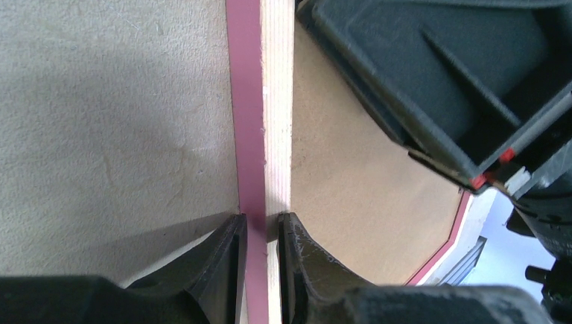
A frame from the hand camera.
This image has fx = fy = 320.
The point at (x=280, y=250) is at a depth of five inches.
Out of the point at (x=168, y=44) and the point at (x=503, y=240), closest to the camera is the point at (x=168, y=44).
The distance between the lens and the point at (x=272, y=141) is five inches.
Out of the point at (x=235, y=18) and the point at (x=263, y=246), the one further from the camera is the point at (x=263, y=246).
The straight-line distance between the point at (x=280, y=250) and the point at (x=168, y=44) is four inches.
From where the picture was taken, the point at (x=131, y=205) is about five inches away.
